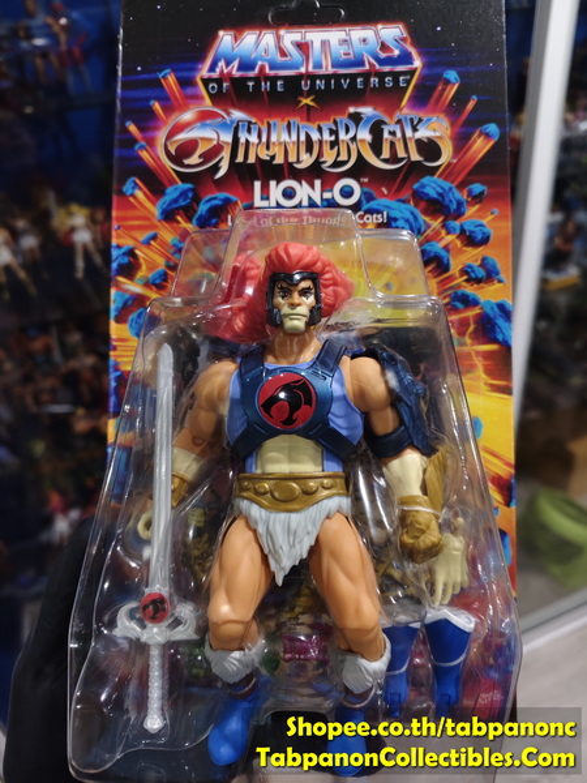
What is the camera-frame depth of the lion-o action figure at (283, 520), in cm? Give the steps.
Edges: (296, 242), (358, 718)
Real size across the line of sight ~ 14.8 cm
Apparent size = sqrt((358 - 296)**2 + (718 - 242)**2) = 480 px
Focal length ~ 520 px
Depth = focal length * real size / apparent size = 520 * 14.8 / 480 = 16.0 cm
